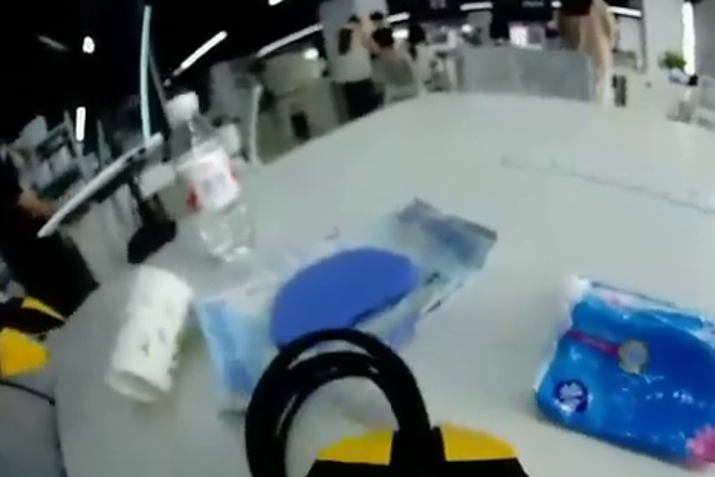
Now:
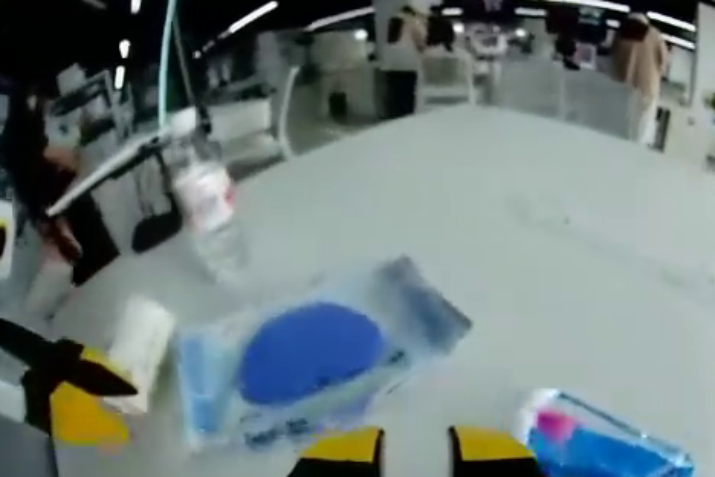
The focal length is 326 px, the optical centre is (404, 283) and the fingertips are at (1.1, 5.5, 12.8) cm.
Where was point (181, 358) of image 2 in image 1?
[205, 322]
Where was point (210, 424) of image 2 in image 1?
[244, 379]
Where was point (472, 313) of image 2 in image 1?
[494, 228]
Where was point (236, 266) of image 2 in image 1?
[246, 243]
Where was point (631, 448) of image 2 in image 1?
[671, 315]
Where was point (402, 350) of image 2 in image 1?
[436, 271]
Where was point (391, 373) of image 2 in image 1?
[432, 291]
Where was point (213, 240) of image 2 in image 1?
[220, 222]
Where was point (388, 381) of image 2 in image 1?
[431, 298]
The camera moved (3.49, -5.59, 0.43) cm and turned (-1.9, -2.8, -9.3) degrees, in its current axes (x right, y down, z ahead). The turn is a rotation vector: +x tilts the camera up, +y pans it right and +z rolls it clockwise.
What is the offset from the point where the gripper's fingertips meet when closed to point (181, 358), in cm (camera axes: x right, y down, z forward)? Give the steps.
Same point in image 1: (205, 322)
Lens distortion: too large to triangulate
Depth by eye ≈ 19.1 cm
Right of the camera ≈ -16.2 cm
Down from the camera ≈ 5.5 cm
Offset = (right, down, depth) − fingertips = (-16.2, 5.5, 19.1) − (1.1, 5.5, 12.8) = (-17.3, 0.0, 6.3) cm
Between the fingers? no
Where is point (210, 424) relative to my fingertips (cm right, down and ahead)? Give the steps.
Same point in image 1: (244, 379)
Lens distortion: too large to triangulate
Depth by eye ≈ 17.4 cm
Right of the camera ≈ -13.0 cm
Down from the camera ≈ 9.4 cm
Offset = (right, down, depth) − fingertips = (-13.0, 9.4, 17.4) − (1.1, 5.5, 12.8) = (-14.1, 3.9, 4.6) cm
Between the fingers? no
